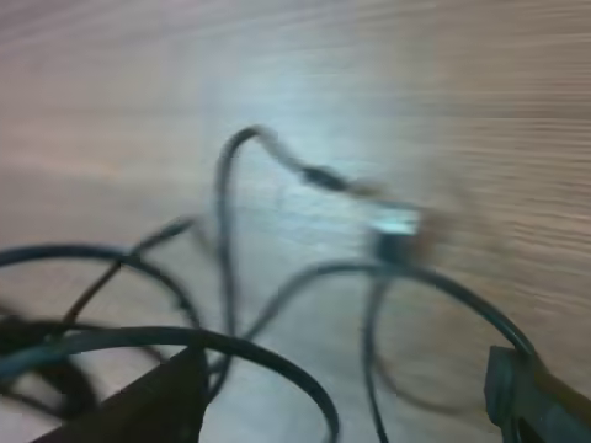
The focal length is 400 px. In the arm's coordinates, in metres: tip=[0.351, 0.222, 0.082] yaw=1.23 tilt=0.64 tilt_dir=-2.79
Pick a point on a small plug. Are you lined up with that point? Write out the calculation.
Small plug: at (393, 228)
Spot straight below the gripper: (442, 309)
Offset right in the picture ≈ -0.023 m
Offset up in the picture ≈ 0.036 m
Picture right, in the arm's axes = (cos(yaw), sin(yaw)) = (cos(1.23), sin(1.23)) = (0.334, 0.942)
Picture up, in the arm's axes = (-sin(yaw), cos(yaw)) = (-0.942, 0.334)
Move = offset right × picture right + offset up × picture up = -0.023 × (0.334, 0.942) + 0.036 × (-0.942, 0.334) = (-0.042, -0.010) m
New position = tip + move = (0.351, 0.222) + (-0.042, -0.010) = (0.309, 0.212) m
Length of the move = √((-0.042)² + (-0.010)²) = 0.043 m
Lined up (within 0.02 m)? 0.043 ≥ 0.02, so no
